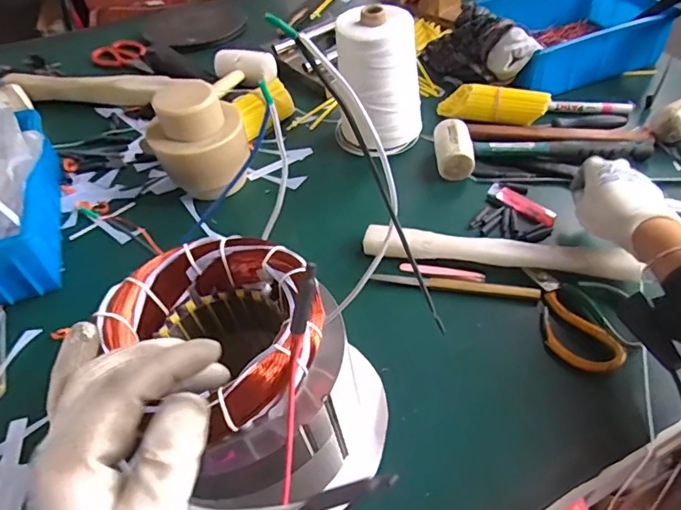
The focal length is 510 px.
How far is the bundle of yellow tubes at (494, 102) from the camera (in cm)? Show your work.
Opposite edges: (441, 102), (545, 113)
Real size ≈ 15.2 cm
Size in the image = √((545 - 441)² + (113 - 102)²) = 105 px
Depth = focal length × real size / size in the image = 510 × 15.2 / 105 = 73.8 cm
